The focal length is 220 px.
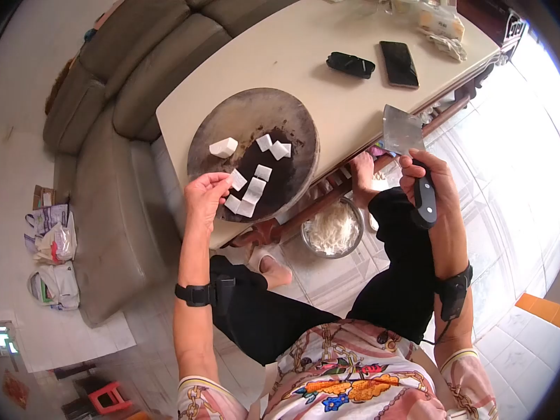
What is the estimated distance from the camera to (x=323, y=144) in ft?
1.36

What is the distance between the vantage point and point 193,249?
1.038 feet

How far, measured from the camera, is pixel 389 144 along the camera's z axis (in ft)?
0.94

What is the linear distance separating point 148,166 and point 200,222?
1189 mm

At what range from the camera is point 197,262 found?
1.048 feet

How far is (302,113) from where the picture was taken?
0.40 metres

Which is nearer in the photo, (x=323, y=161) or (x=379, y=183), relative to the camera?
(x=323, y=161)

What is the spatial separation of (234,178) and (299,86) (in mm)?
276

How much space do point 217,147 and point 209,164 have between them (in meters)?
0.06

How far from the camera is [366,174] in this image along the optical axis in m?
0.66

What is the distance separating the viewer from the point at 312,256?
0.87 m

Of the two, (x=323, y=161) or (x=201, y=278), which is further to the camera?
(x=323, y=161)

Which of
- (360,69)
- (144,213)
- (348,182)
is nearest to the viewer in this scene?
(360,69)

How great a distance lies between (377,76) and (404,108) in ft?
0.33

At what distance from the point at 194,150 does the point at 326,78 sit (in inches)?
14.34

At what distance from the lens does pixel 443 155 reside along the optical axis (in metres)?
0.70

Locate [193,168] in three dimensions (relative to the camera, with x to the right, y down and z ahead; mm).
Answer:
(-207, -103, 483)

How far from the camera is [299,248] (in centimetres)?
89.2

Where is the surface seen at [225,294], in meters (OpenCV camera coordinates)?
(-0.091, 0.143, 0.336)

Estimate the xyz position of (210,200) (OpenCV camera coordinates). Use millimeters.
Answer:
(-113, -17, 340)

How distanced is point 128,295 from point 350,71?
3.647 feet

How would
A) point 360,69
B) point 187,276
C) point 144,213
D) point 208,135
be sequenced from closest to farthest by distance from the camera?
1. point 187,276
2. point 360,69
3. point 208,135
4. point 144,213

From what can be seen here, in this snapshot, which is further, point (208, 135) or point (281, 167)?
point (208, 135)
